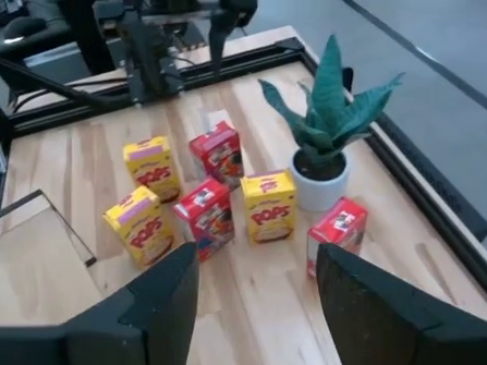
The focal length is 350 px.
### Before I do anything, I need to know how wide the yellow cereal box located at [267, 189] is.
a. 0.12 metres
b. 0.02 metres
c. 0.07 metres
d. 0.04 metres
c. 0.07 metres

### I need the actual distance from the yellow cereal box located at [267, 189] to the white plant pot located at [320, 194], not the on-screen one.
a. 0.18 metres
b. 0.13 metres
b. 0.13 metres

